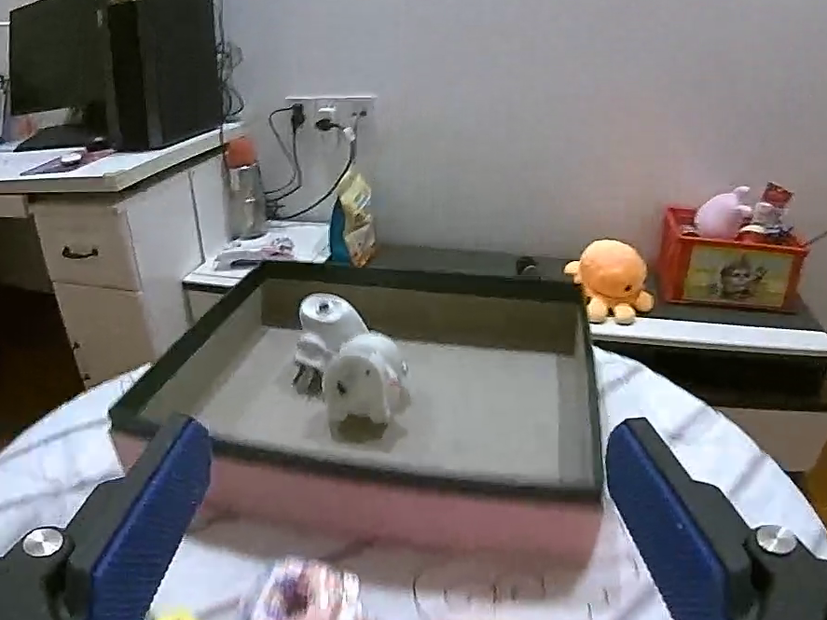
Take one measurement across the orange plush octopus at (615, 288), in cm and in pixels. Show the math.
True size ~ 18.2 cm
Endpoints: (593, 242), (632, 322)
Size in pixels = sqrt((632 - 593)**2 + (322 - 242)**2) = 89 px
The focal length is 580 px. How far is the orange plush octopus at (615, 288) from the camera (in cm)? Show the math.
Distance = focal length * true size / size in pixels = 580 * 18.2 / 89 = 118.6 cm
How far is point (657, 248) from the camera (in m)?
1.354
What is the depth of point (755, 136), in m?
1.180
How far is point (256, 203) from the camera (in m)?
1.477
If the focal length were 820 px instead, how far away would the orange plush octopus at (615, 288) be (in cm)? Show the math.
Distance = focal length * true size / size in pixels = 820 * 18.2 / 89 = 167.7 cm
